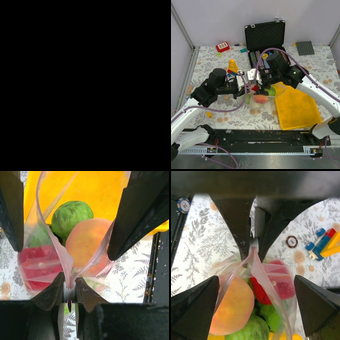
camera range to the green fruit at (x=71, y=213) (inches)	9.5
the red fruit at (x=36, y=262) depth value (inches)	7.0
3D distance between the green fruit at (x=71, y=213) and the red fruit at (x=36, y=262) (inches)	4.2
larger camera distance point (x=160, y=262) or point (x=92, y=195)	point (x=92, y=195)
